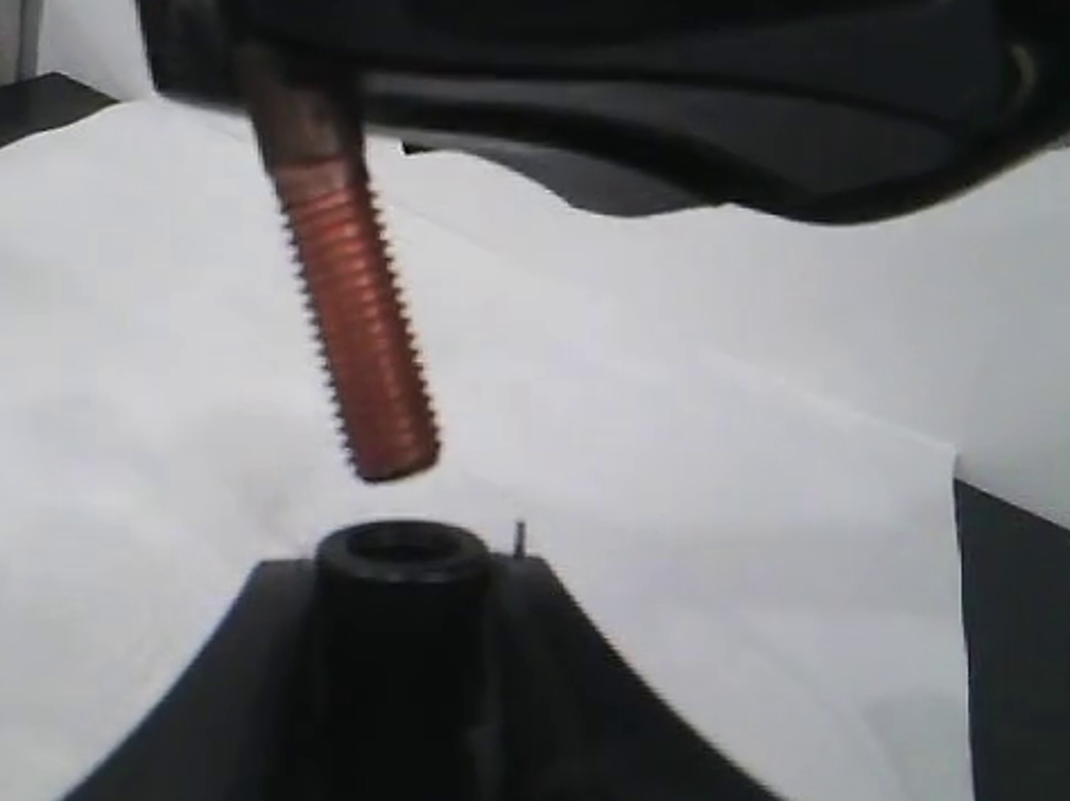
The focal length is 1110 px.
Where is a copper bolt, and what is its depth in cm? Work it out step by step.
Pixel: (360, 320)
Endpoints: (291, 73), (409, 474)
Apparent span = sqrt((409 - 291)^2 + (474 - 73)^2) = 418 px
Actual span: about 4.0 cm
Distance from the camera = focal length * actual span / apparent span = 1110 * 4.0 / 418 = 10.6 cm
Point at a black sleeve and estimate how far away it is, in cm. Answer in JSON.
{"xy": [399, 743], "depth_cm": 10.6}
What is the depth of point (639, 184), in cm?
14.1
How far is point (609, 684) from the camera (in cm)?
8.8
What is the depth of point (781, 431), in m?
0.602
